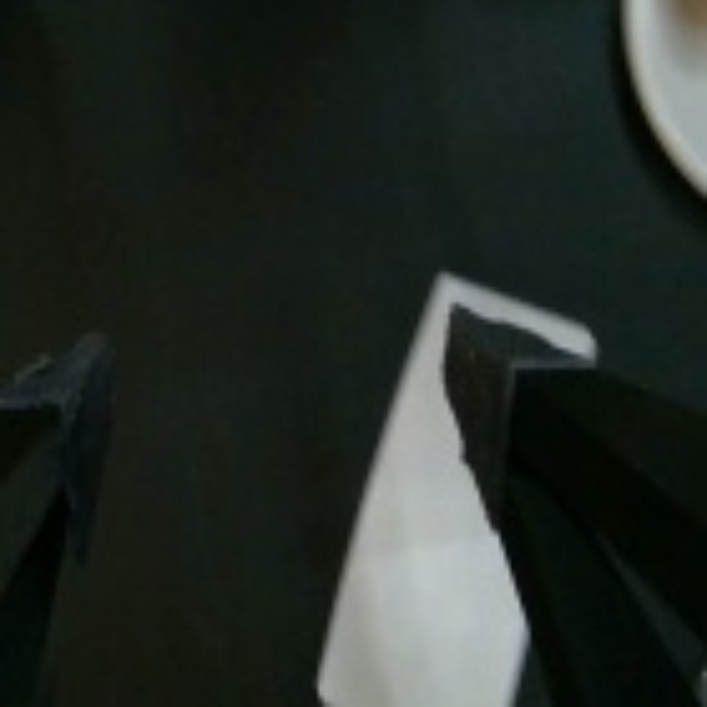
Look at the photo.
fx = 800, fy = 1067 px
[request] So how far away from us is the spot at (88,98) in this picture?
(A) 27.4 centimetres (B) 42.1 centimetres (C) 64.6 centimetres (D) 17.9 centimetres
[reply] A
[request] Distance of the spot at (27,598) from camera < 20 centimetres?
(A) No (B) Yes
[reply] B
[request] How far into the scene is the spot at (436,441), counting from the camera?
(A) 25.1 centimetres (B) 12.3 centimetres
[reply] A
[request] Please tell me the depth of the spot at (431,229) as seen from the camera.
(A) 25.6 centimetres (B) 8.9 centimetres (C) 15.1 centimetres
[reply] A
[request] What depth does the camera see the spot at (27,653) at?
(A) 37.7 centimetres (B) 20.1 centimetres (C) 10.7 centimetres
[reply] C
